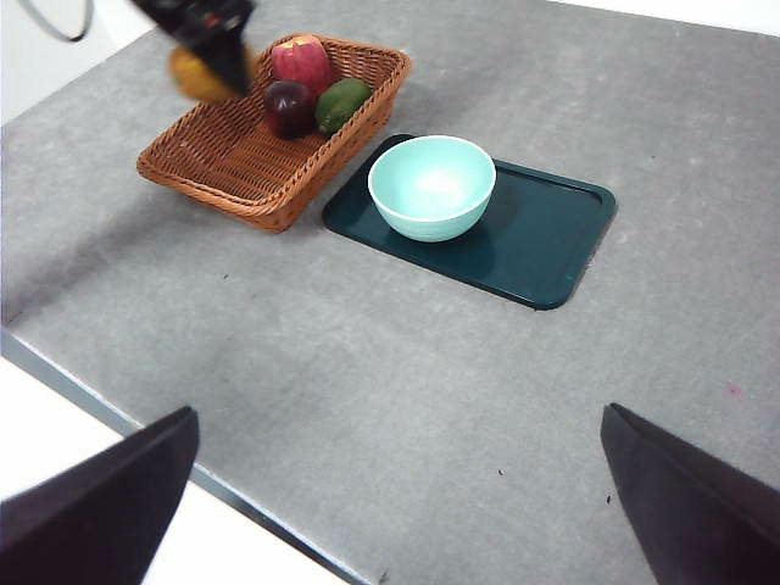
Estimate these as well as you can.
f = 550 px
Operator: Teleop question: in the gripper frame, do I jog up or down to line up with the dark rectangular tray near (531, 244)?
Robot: down
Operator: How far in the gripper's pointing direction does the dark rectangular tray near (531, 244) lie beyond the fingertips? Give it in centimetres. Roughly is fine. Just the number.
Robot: 40
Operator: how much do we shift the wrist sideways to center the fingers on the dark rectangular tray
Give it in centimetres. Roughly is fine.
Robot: right 13
